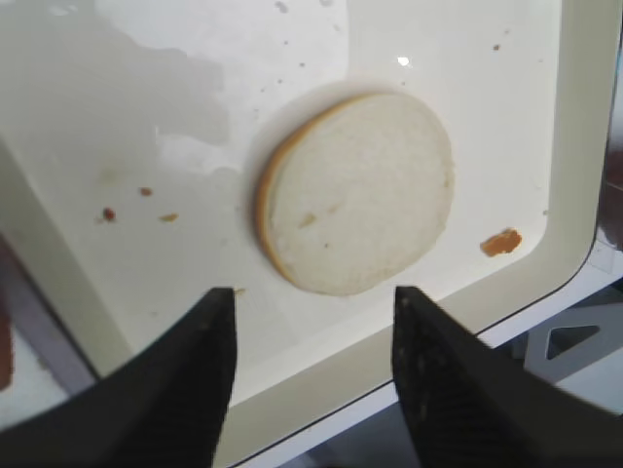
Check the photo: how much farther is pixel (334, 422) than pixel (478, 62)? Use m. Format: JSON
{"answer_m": 0.076}
